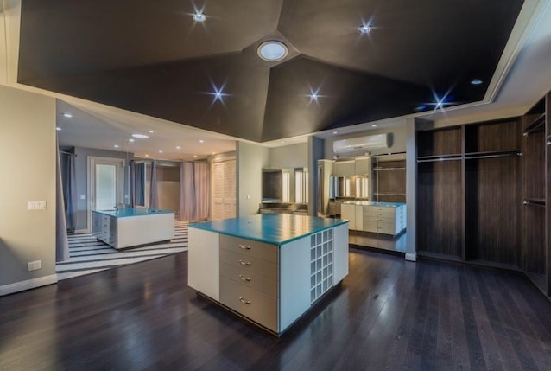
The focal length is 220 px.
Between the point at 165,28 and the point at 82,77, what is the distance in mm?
1356

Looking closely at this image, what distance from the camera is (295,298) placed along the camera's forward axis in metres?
2.10

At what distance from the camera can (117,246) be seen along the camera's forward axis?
4.47 metres

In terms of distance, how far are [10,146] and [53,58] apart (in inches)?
49.4

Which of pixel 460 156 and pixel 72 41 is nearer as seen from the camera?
pixel 72 41

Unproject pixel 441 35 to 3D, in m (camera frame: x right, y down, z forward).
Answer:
(1.62, -1.45, 2.18)

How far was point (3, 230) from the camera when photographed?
8.82 feet

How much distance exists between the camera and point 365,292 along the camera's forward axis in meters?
2.77

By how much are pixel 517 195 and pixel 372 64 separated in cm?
308

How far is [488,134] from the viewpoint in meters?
3.70

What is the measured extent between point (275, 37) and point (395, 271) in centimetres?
362

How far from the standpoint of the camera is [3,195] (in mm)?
2684

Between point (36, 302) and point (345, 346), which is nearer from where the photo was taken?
point (345, 346)

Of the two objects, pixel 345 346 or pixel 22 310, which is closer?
pixel 345 346

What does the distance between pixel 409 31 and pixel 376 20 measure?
370 mm

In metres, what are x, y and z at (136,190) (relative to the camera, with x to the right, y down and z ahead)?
(-4.67, 0.18, 7.52)

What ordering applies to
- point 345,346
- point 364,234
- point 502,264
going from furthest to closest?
point 364,234
point 502,264
point 345,346

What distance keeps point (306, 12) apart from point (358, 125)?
8.92ft

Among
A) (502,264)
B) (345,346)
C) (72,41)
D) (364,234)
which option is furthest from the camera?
(364,234)

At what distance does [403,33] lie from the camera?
7.26ft

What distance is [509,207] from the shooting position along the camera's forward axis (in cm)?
352

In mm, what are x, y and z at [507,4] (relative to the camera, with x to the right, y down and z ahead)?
(1790, -1392, 1736)

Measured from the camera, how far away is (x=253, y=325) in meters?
2.11
